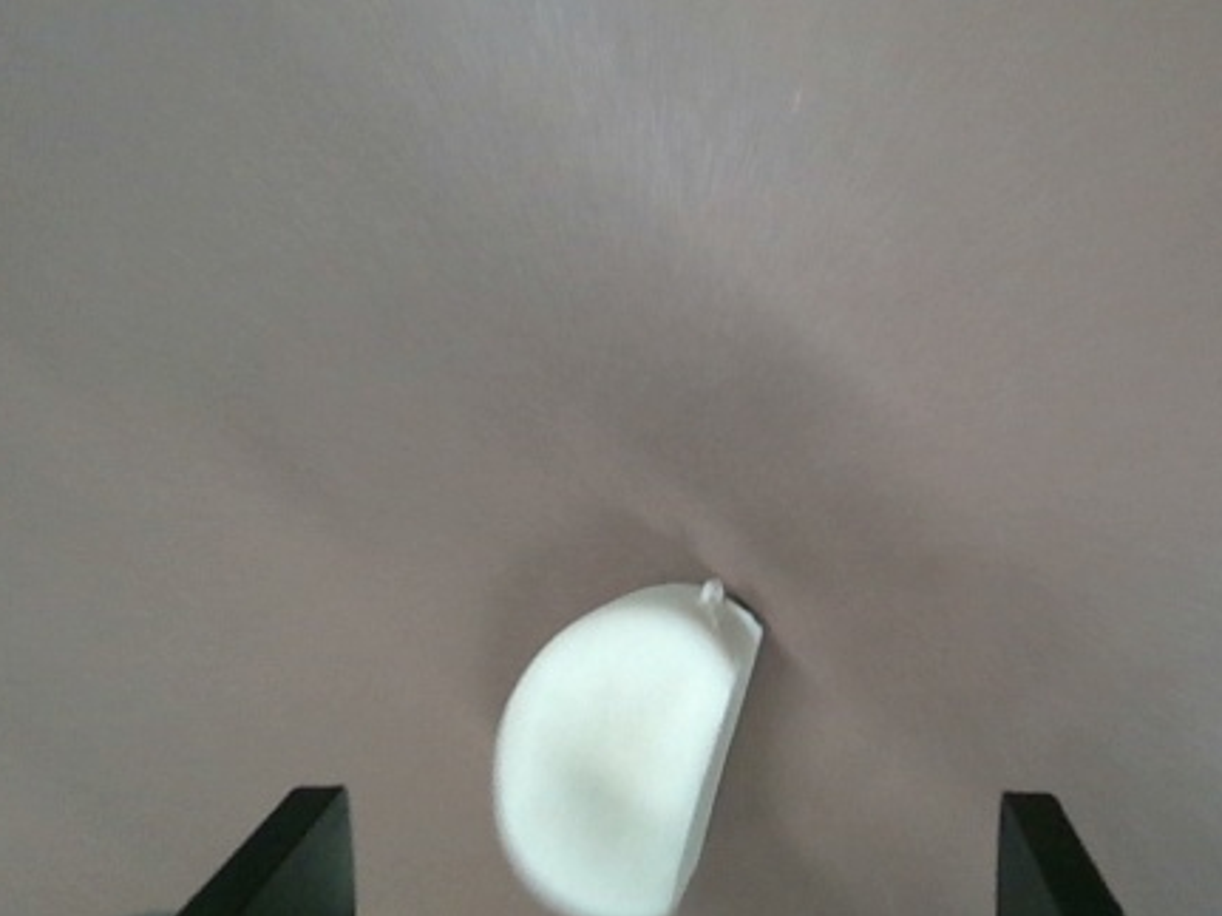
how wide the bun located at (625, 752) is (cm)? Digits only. 4.4
